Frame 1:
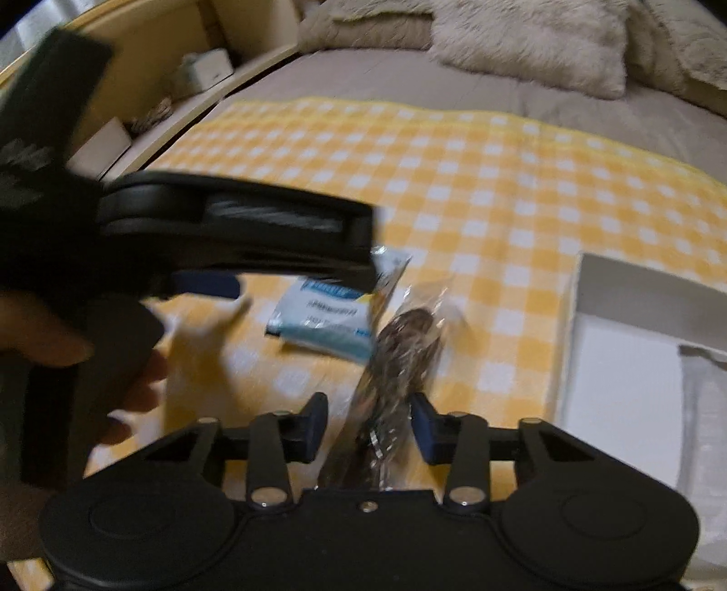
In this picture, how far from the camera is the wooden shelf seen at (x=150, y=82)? roughly 0.528 meters
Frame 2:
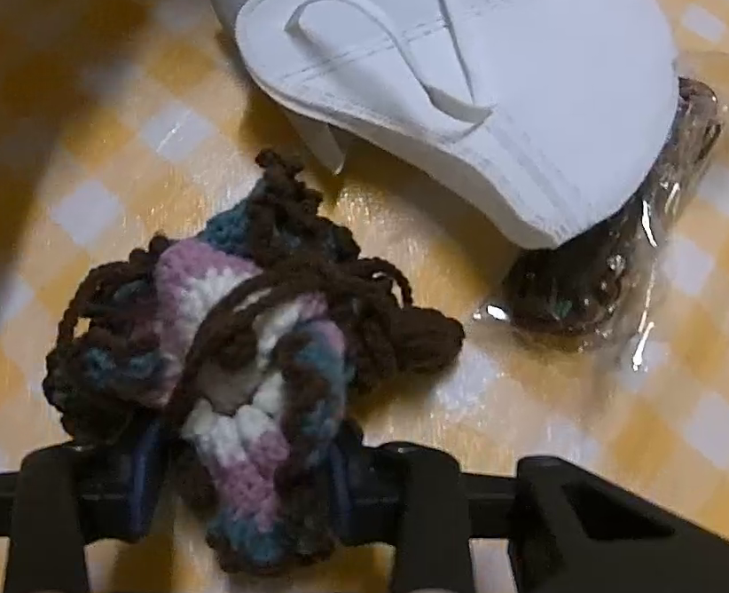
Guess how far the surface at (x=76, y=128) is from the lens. roughly 0.207 meters
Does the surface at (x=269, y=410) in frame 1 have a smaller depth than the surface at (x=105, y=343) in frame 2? no
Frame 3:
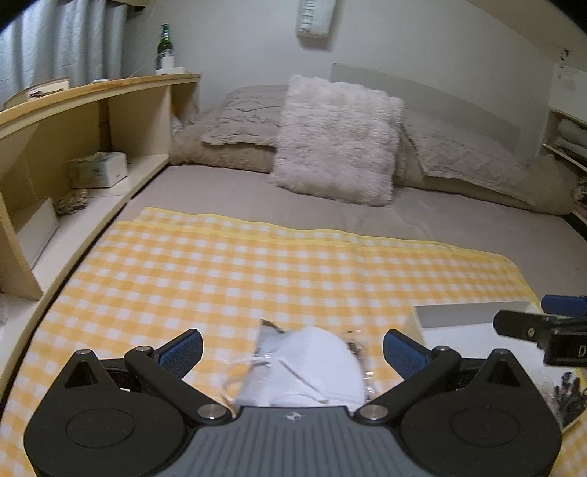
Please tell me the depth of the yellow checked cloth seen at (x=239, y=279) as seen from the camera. roughly 0.449 meters
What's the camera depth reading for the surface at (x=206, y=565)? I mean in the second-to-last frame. roughly 0.162 meters
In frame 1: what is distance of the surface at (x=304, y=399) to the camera roughly 0.195 meters
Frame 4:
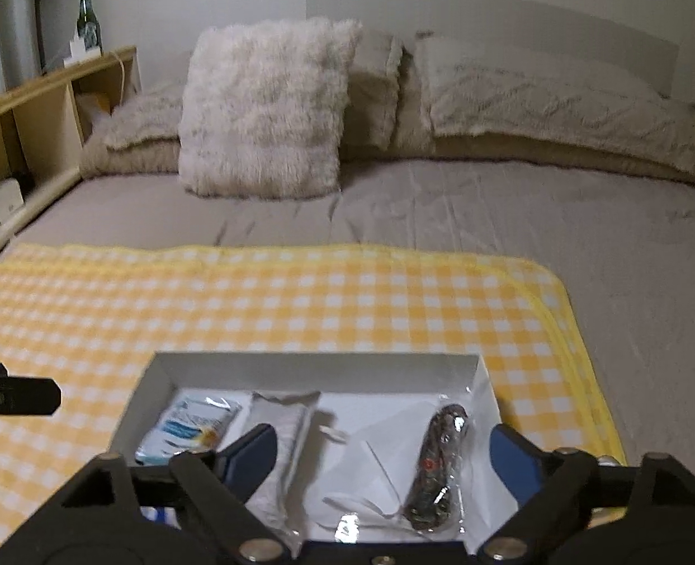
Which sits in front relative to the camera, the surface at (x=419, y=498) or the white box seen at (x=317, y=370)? the surface at (x=419, y=498)
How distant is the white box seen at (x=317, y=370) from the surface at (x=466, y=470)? roughly 0.161 meters
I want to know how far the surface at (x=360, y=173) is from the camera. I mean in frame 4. roughly 0.835 meters
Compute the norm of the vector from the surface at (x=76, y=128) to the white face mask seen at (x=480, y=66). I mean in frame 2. roughly 0.136 meters
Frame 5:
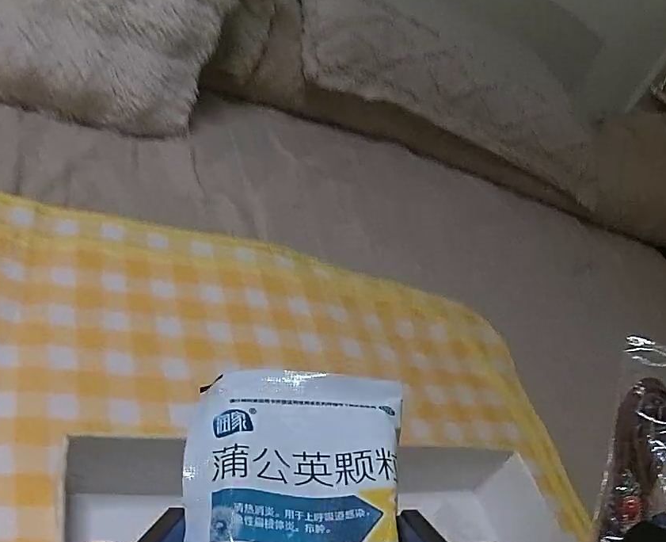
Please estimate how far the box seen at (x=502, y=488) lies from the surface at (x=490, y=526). roughly 0.031 meters
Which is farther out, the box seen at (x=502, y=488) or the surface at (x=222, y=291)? the surface at (x=222, y=291)
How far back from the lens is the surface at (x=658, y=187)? roughly 1.281 meters
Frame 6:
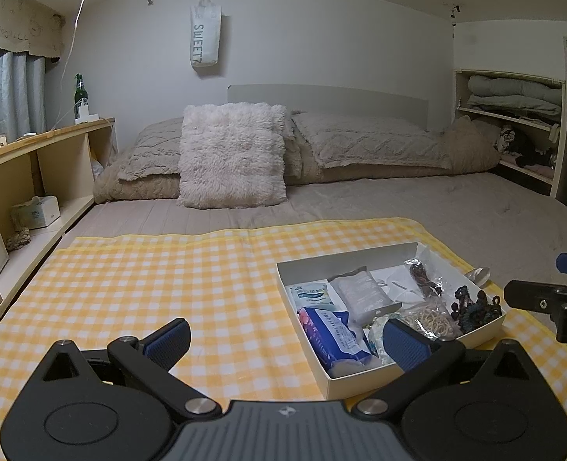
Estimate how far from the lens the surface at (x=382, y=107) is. roughly 1.467 meters
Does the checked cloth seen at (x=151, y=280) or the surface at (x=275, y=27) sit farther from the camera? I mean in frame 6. the surface at (x=275, y=27)
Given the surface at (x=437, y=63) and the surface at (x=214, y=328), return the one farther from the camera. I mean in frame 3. the surface at (x=437, y=63)
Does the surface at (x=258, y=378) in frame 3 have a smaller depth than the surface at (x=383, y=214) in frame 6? yes
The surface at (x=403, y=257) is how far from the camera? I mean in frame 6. roughly 0.585 meters
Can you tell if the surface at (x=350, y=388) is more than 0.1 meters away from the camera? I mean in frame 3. yes
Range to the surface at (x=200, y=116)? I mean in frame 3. roughly 0.834 meters
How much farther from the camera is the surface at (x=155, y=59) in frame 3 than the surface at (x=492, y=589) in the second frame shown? 0.633 meters
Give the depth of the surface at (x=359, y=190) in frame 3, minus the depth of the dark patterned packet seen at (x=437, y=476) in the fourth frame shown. 0.427 meters
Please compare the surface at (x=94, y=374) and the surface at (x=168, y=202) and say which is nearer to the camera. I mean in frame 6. the surface at (x=94, y=374)
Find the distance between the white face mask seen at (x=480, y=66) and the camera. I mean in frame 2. roughly 0.184 meters
